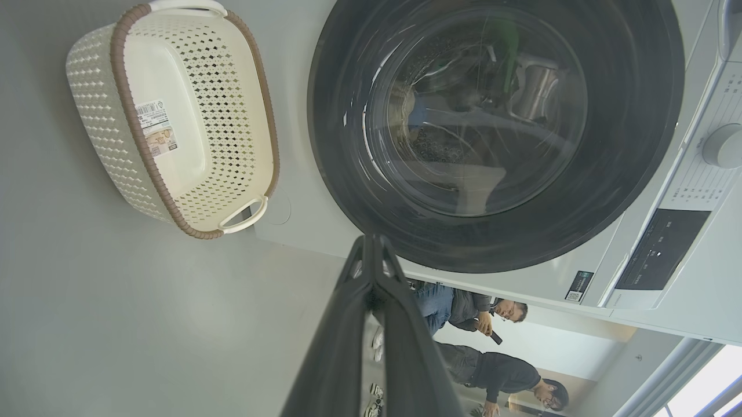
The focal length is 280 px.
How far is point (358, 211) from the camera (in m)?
0.480
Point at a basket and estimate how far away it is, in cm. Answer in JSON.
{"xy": [166, 76], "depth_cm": 42.6}
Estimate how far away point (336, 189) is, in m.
0.470
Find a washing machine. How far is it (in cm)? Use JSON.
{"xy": [511, 131], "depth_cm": 42.0}
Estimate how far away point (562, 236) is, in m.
0.395
